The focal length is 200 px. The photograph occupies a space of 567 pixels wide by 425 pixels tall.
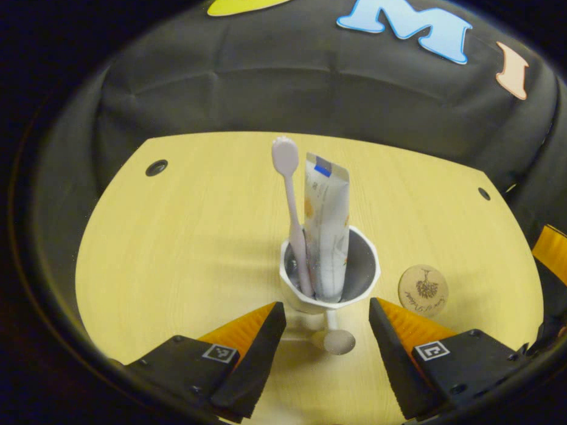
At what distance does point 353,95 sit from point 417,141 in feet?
0.85

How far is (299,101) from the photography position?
432 mm

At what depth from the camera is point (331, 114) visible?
1.475 feet

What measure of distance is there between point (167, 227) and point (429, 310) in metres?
0.39

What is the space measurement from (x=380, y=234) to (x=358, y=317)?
14.2 centimetres

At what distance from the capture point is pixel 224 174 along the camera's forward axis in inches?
13.11

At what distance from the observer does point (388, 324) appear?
0.285 feet

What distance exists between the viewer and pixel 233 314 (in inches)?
7.25

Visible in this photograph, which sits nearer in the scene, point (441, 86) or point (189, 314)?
point (189, 314)

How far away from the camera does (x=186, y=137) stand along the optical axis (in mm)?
442

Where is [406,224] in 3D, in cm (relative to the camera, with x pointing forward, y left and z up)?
(27.1, -19.9, -2.1)

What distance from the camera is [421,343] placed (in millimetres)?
58

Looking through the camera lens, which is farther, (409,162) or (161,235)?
(409,162)

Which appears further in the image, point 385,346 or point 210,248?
point 210,248

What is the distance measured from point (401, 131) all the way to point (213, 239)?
56.6 centimetres

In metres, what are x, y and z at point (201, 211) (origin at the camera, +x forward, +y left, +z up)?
(0.277, 0.126, 0.001)

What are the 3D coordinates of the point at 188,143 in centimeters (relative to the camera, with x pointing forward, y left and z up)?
(41.9, 24.5, 19.2)

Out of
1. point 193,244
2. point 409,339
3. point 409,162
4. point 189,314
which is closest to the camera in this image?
point 409,339

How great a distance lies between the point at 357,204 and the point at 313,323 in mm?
213

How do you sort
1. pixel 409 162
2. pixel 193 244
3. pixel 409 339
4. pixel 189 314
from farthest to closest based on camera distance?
pixel 409 162 → pixel 193 244 → pixel 189 314 → pixel 409 339

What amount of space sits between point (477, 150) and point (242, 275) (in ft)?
2.67

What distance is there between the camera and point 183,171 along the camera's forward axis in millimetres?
342

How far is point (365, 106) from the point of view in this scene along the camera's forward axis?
1.351ft
